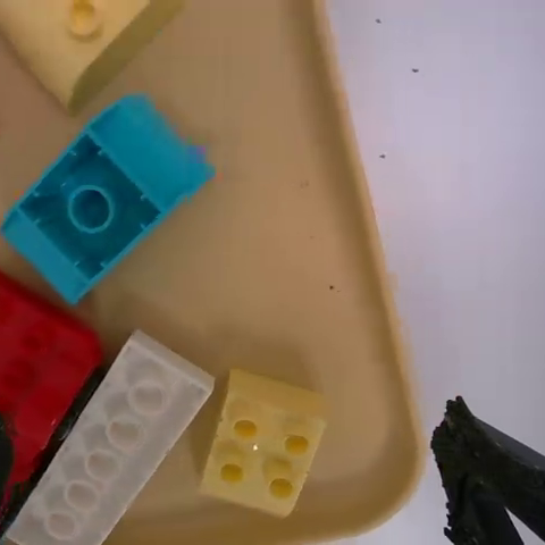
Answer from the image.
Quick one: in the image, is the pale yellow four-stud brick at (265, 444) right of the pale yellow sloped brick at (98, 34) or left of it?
Right
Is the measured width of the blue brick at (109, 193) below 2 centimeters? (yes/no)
No
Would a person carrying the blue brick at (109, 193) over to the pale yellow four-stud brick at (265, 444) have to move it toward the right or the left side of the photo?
Right
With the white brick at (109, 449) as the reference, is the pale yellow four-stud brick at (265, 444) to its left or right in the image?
Right
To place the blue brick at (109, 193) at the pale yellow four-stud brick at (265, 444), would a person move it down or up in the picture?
Down
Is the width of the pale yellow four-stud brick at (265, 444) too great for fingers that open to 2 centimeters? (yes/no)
Yes
